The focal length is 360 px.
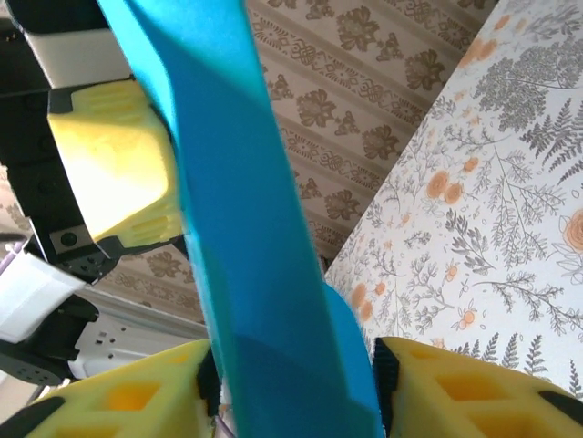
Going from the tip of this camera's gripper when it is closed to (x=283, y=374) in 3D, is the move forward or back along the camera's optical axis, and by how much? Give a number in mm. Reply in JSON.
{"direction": "back", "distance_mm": 25}

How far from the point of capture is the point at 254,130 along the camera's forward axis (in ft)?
0.210

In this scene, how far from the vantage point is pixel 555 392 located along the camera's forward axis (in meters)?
0.062

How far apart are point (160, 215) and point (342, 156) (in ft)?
1.980

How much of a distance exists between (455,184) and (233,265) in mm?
435

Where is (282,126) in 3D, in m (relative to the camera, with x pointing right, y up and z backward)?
(-0.020, 0.166, -0.641)

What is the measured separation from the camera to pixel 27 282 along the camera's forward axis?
11.63 inches

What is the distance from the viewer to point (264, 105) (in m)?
0.063

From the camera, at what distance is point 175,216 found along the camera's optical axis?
0.101 m

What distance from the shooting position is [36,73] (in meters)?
0.187

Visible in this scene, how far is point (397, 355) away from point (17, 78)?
0.725ft

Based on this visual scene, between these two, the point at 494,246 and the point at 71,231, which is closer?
the point at 71,231

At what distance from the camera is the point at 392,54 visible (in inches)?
23.61

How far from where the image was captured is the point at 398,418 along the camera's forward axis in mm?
80

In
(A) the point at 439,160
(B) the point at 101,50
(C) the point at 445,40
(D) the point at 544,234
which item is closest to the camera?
(B) the point at 101,50

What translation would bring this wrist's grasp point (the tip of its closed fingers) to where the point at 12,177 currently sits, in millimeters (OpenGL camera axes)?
(-106, 51, -37)

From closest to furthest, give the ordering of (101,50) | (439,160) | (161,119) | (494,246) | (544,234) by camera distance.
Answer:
(161,119)
(101,50)
(544,234)
(494,246)
(439,160)

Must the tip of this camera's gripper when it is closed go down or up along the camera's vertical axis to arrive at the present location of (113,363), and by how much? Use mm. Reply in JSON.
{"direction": "down", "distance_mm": 130}

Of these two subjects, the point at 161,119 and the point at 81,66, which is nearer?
the point at 161,119

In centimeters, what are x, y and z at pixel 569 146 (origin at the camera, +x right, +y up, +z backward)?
(24.6, 6.5, -31.4)

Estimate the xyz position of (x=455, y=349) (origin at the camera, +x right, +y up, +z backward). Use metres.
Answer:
(0.156, -0.127, -0.343)

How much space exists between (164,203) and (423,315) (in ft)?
1.252

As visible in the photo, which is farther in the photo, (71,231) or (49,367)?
(49,367)

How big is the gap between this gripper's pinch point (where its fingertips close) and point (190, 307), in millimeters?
746

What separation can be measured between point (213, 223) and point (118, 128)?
0.123 ft

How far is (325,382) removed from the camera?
0.229 feet

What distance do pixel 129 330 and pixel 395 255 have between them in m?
0.362
